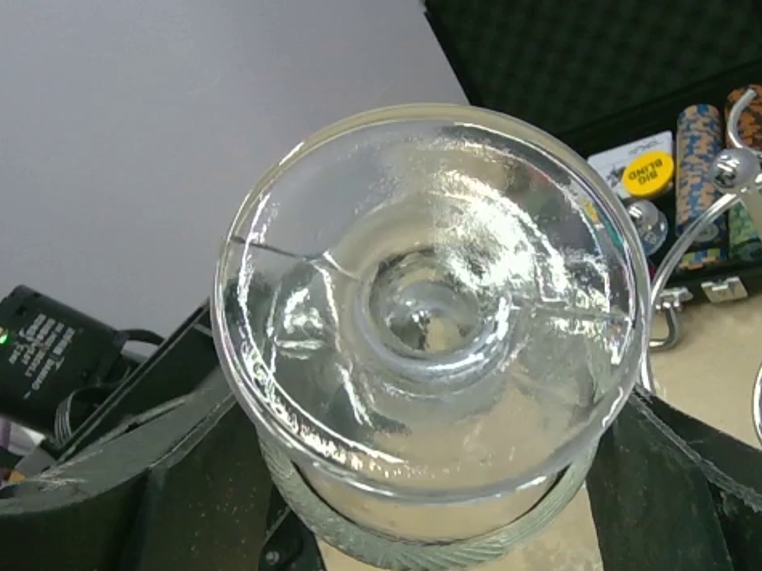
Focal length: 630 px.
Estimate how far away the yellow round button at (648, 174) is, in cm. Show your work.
Physical size ≈ 4.6 cm
Edge pixels: (624, 174), (672, 174)
Size in the image = 672 - 624 = 48 px
Depth = focal length · physical size / size in the image = 630 · 4.6 / 48 = 60.4 cm
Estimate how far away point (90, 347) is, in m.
0.283
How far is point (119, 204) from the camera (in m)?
0.795
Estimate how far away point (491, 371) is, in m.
0.097
